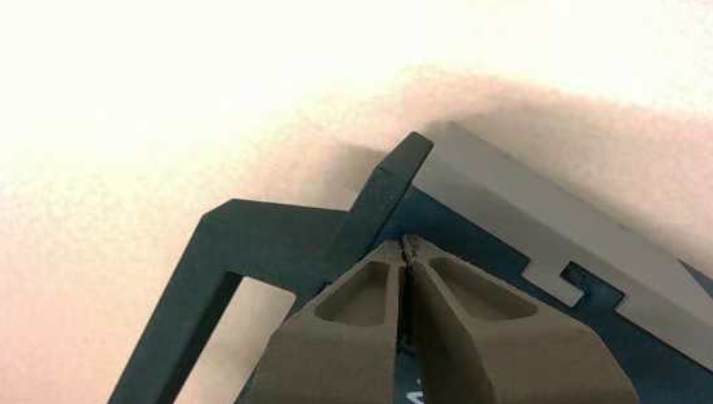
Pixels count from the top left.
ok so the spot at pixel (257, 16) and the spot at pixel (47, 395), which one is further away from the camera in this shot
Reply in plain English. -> The spot at pixel (47, 395) lies farther out.
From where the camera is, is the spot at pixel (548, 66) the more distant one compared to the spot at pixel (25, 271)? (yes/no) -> No.
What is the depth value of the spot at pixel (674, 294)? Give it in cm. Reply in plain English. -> I'd say 15.3 centimetres.
